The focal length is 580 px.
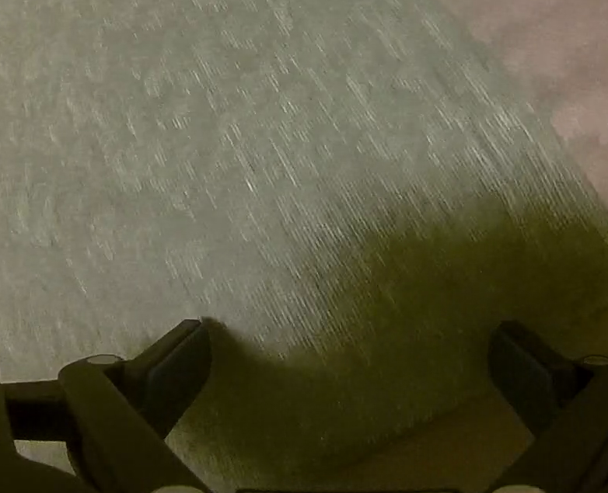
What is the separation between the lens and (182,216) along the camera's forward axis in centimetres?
17.7

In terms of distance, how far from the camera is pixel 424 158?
173 millimetres

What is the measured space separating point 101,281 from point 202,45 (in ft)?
0.295

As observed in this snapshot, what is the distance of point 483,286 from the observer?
0.160 meters

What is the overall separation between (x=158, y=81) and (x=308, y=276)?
89mm

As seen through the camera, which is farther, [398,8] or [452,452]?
[398,8]

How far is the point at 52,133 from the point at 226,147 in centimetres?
6.9

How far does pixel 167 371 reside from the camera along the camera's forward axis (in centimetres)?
11.2

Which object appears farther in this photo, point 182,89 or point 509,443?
point 182,89

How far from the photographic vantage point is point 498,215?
0.165 metres

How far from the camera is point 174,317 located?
0.168m

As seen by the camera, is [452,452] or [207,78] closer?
[452,452]

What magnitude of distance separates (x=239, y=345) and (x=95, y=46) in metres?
0.128

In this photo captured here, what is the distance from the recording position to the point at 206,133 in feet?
0.607

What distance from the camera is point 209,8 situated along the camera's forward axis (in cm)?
20.1

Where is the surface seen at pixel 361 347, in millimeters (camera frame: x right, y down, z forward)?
(16, 28, 159)

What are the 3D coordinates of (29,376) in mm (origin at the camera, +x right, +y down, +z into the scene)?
(-88, 43, 168)

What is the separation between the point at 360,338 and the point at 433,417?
0.030 meters

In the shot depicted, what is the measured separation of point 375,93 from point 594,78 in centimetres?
8.1

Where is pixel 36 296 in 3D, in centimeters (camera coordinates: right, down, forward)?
(-8.8, 1.8, 17.6)

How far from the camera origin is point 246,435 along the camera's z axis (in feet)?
0.512
